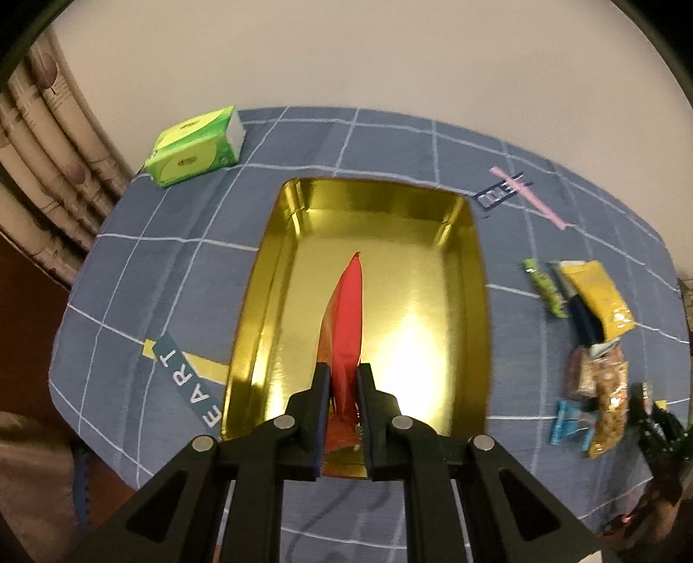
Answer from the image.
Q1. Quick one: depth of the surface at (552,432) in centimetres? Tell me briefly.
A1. Looks like 17.2 centimeters.

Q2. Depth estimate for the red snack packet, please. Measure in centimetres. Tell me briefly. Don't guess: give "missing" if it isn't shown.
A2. Depth: 12.1 centimeters.

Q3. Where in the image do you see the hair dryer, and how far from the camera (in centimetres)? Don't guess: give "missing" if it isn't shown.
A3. missing

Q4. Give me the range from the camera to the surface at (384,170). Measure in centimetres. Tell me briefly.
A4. 29.6 centimeters from the camera.

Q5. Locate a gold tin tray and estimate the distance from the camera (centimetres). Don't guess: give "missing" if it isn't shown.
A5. (467,268), 21.5 centimeters

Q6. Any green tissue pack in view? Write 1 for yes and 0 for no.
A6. 1

